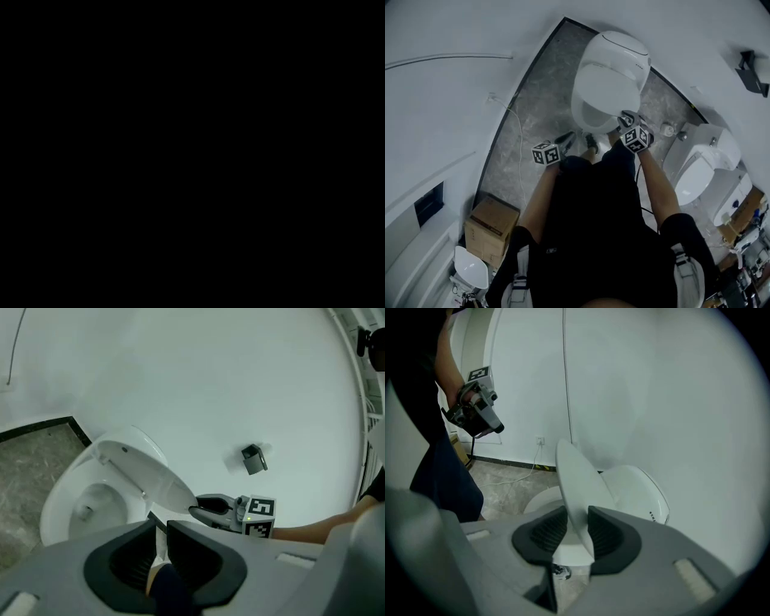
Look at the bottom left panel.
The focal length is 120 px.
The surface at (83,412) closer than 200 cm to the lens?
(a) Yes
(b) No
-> a
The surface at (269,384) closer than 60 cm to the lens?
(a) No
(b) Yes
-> a
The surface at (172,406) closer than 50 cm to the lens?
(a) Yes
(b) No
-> b
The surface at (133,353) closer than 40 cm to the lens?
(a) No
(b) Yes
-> a
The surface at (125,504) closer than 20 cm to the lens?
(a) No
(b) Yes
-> a
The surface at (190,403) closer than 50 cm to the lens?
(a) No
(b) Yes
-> a
